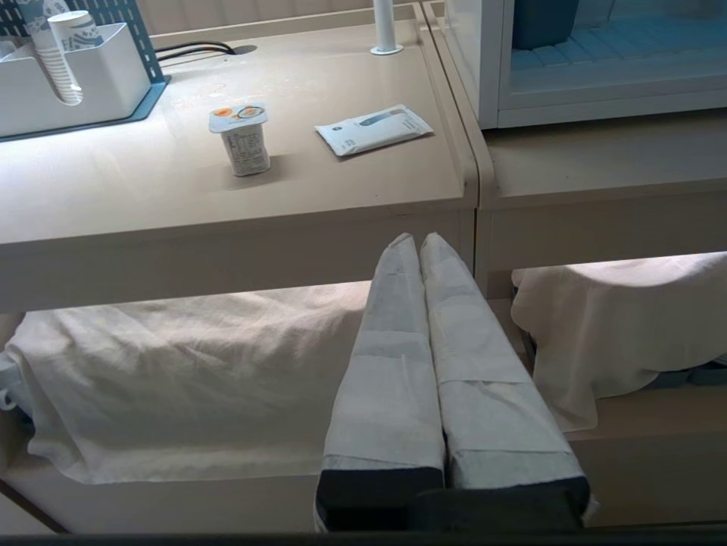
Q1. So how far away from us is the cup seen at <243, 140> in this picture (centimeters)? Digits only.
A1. 54.3

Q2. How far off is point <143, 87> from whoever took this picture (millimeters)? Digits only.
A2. 821

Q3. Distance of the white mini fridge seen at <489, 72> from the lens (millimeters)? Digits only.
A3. 515

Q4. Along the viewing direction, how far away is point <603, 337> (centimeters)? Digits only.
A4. 76.5

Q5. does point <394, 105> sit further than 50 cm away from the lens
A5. Yes.

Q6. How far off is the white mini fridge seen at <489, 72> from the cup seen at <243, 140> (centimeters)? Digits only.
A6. 27.3

